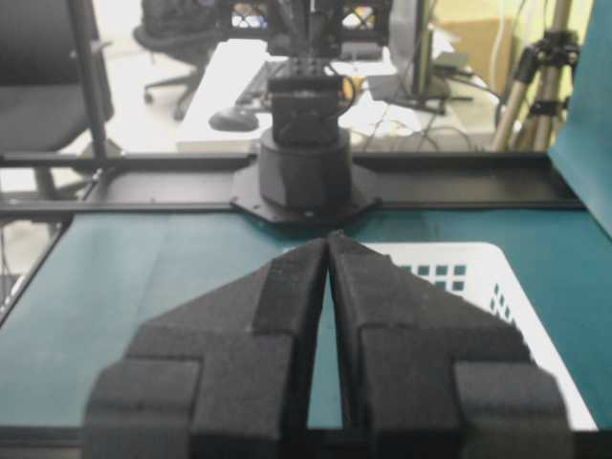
Prompt: Say which is nearer to the lens: point (x=157, y=170) or point (x=69, y=244).
Response: Point (x=69, y=244).

Prompt: Say which is nearer to the lens: point (x=175, y=96) or point (x=91, y=308).
Response: Point (x=91, y=308).

Prompt: Say which is nearer to the lens: point (x=61, y=302) or point (x=424, y=162).
Response: Point (x=61, y=302).

Prompt: Depth of point (x=269, y=146) from the viewer?
Response: 71.9 cm.

